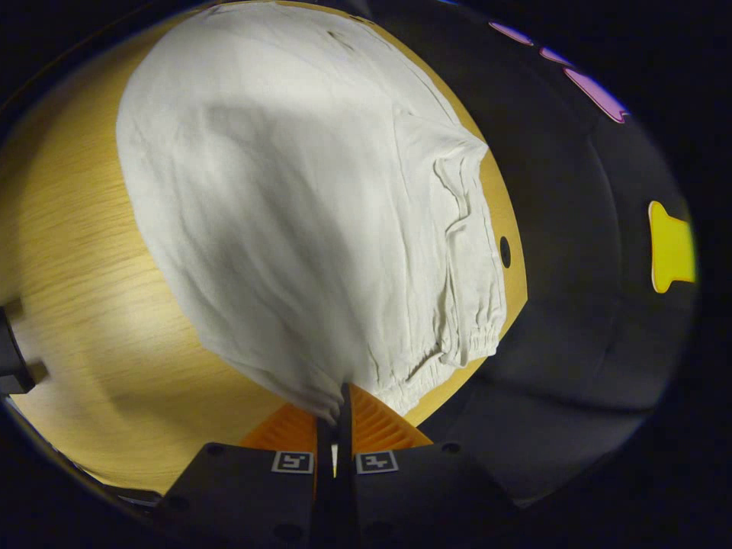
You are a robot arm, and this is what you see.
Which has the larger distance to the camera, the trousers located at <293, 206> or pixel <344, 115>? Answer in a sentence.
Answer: Of the trousers located at <293, 206> and pixel <344, 115>, the one sitting further away is pixel <344, 115>.
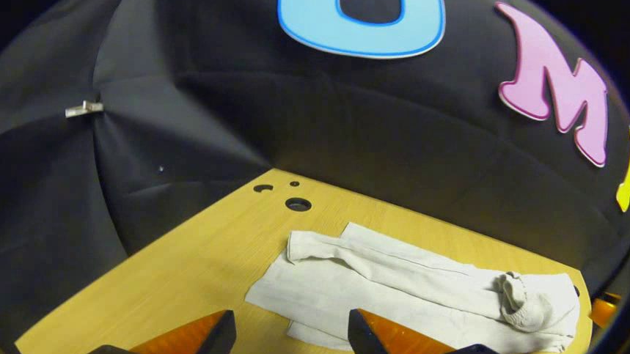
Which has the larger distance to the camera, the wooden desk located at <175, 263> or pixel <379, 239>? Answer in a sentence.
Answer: Of the wooden desk located at <175, 263> and pixel <379, 239>, the one sitting further away is pixel <379, 239>.
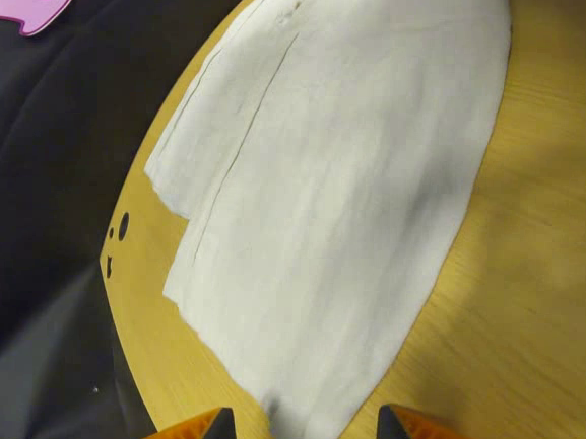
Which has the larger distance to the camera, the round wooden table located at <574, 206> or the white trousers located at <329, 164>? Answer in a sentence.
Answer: Of the round wooden table located at <574, 206> and the white trousers located at <329, 164>, the one sitting further away is the white trousers.
